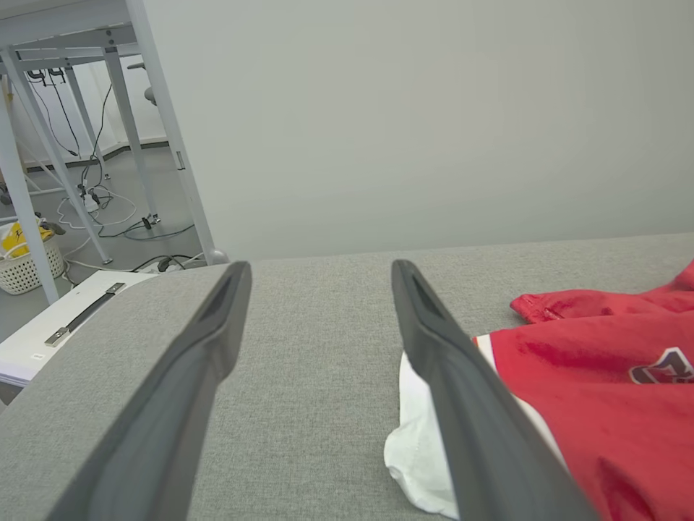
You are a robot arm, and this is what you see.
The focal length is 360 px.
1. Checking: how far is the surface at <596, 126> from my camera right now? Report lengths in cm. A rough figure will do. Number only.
57
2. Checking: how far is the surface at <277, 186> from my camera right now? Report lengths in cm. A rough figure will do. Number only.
64
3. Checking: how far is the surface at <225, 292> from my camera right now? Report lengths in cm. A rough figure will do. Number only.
9
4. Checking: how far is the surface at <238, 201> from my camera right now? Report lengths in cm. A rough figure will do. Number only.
66
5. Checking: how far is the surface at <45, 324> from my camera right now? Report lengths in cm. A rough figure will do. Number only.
66
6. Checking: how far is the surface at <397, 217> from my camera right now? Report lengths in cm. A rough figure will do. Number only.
66
